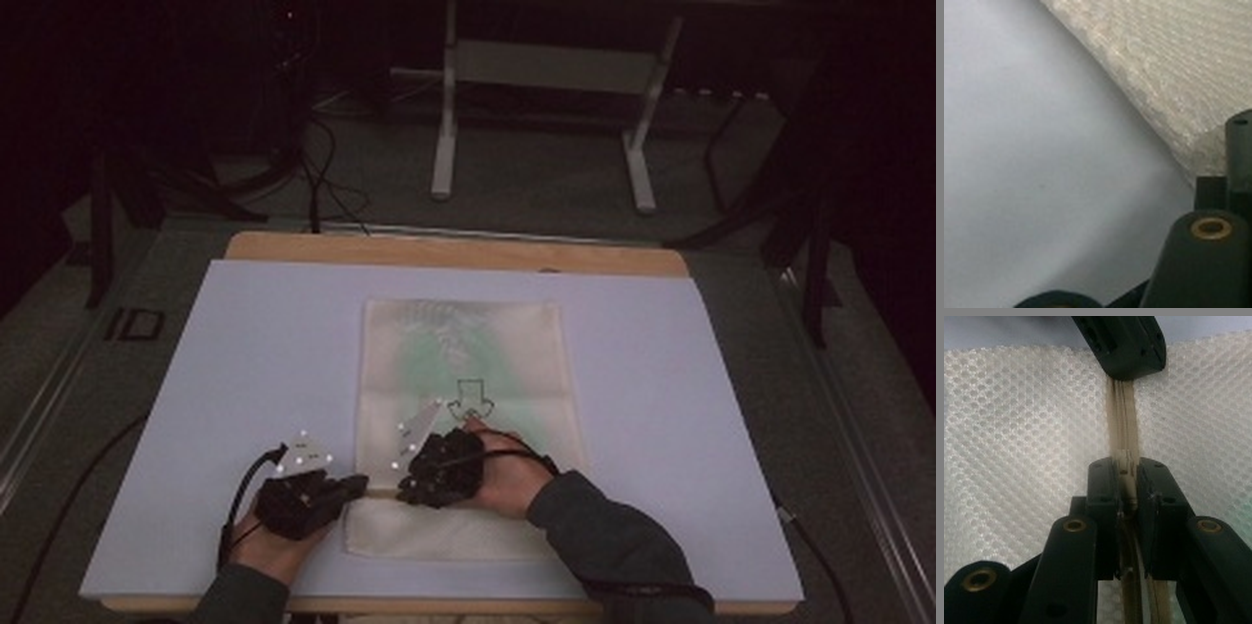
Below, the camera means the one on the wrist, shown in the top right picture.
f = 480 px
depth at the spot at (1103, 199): 4 in
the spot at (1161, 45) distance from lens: 4 in
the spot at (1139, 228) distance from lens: 4 in
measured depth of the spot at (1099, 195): 4 in
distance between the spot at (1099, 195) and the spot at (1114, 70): 1 in
